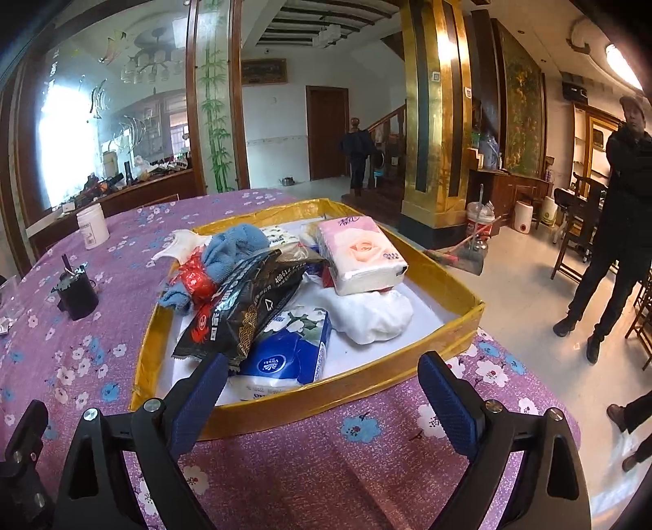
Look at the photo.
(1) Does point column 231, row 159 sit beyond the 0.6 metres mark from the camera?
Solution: Yes
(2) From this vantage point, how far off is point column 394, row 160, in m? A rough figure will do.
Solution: 3.31
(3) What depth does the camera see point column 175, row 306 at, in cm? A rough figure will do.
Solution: 16
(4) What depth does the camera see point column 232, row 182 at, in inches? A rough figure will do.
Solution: 54
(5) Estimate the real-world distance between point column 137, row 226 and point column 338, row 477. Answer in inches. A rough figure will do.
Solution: 30
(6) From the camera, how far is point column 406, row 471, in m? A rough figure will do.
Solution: 0.10
